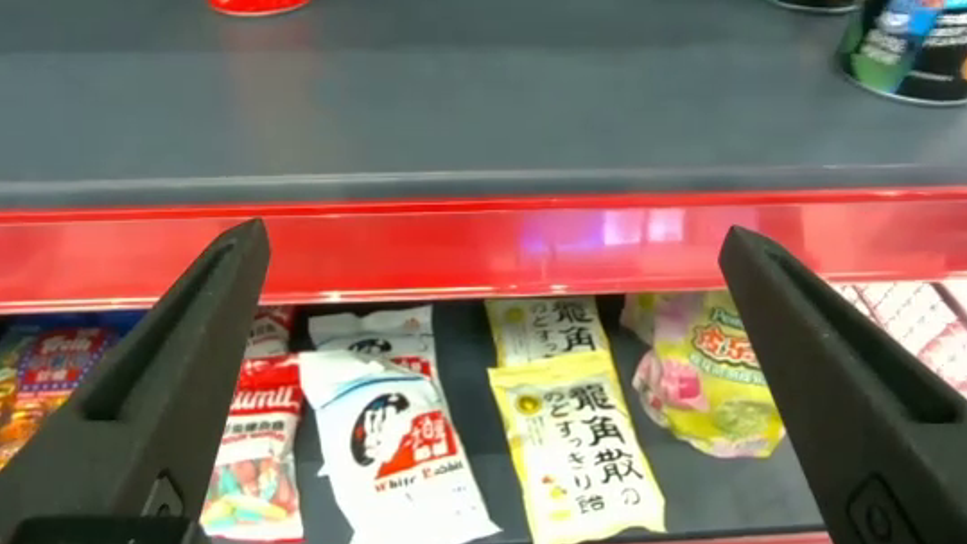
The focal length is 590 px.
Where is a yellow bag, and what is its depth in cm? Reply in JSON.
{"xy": [592, 498], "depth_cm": 50.8}
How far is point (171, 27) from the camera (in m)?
0.32
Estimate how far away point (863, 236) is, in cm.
23.2
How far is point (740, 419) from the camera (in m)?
0.53
